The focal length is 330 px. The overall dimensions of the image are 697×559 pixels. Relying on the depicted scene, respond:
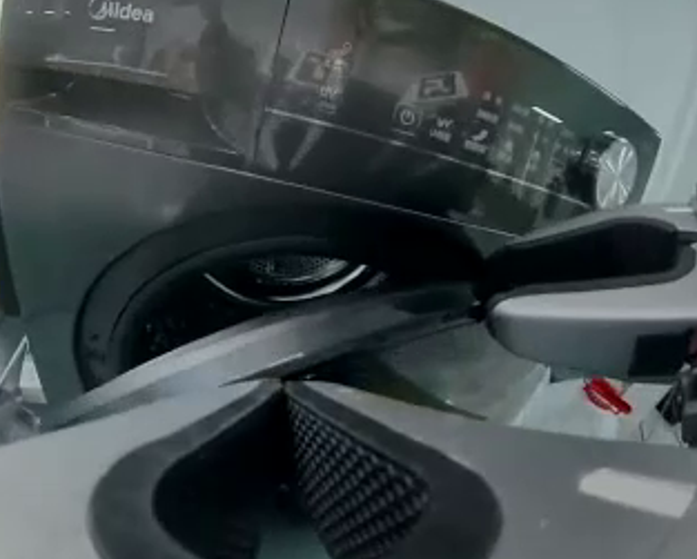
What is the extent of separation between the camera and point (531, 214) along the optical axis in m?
0.249

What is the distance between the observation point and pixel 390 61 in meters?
0.172

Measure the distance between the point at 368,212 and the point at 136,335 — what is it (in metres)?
0.226

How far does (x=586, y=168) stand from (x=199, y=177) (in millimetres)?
289

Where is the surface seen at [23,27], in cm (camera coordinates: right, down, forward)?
(-19.8, -15.3, 11.0)

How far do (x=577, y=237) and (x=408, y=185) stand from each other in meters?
0.105

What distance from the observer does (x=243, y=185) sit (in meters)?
0.200

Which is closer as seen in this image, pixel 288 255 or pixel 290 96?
pixel 290 96

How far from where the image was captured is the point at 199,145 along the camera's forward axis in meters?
0.180

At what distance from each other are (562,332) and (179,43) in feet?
0.754

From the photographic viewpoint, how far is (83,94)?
145 millimetres

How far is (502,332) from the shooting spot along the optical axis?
13.4 cm

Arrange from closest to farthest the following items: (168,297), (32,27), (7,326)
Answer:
(32,27) → (168,297) → (7,326)

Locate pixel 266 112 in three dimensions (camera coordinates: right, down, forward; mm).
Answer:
(-46, -98, 176)

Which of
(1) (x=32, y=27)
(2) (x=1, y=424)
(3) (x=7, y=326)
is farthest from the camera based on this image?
(3) (x=7, y=326)

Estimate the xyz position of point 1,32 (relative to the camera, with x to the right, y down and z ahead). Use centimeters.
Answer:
(-22.0, -15.5, 10.7)

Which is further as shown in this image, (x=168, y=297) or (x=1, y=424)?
(x=1, y=424)

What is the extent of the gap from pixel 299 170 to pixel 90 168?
0.473 ft

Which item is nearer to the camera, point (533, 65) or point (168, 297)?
point (533, 65)

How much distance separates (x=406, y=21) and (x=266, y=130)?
0.347 ft

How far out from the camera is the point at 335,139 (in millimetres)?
192

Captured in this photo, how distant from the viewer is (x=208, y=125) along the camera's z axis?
0.570 feet

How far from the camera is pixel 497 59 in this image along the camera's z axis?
0.597 feet
